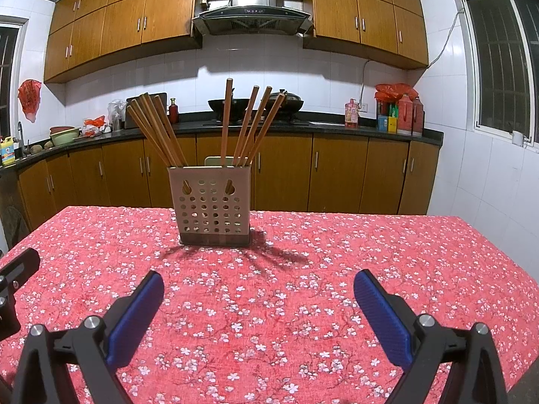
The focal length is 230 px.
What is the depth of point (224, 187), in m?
0.352
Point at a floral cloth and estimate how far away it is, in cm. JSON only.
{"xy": [259, 349], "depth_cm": 21.2}
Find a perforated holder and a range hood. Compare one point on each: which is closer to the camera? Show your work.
Perforated holder: pixel (211, 197), depth ~ 36.0 cm
Range hood: pixel (253, 11), depth ~ 116.2 cm
Comparison: 36.0 < 116.2
Answer: perforated holder
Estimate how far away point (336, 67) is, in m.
1.717
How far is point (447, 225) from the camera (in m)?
0.477
